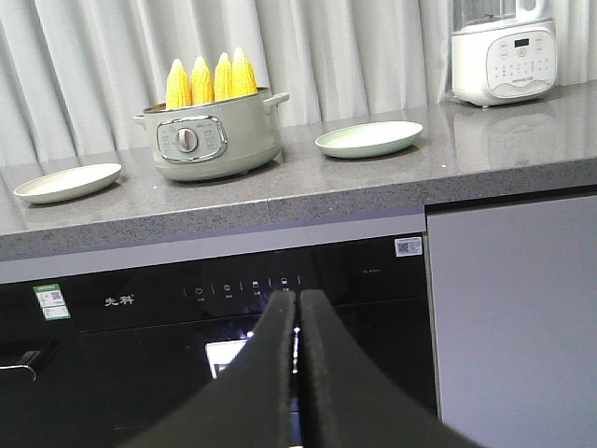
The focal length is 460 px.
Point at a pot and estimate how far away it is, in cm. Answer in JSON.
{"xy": [220, 139], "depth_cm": 76.7}
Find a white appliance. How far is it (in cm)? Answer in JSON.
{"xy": [505, 55], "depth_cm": 98.2}
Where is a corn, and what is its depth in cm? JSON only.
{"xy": [177, 84], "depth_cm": 89.3}
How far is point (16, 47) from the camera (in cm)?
125.5
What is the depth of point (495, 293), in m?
0.72
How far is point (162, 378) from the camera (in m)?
0.82
